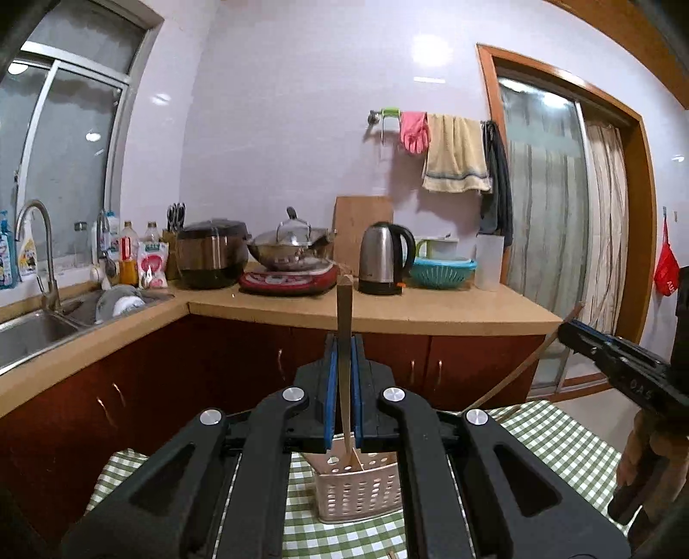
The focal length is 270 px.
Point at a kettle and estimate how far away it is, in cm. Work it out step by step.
Location: (381, 268)
Endpoints: (360, 257), (414, 260)
Apparent span = √((414 − 360)² + (260 − 257)²) = 54 px
Real span ≈ 17.6 cm
Depth = focal length × real span ÷ apparent span = 270 × 17.6 ÷ 54 = 88.0 cm
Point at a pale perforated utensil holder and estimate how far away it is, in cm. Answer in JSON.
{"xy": [348, 496], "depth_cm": 25.1}
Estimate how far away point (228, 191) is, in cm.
123.4
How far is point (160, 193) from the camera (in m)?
1.130
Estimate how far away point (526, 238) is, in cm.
130.3
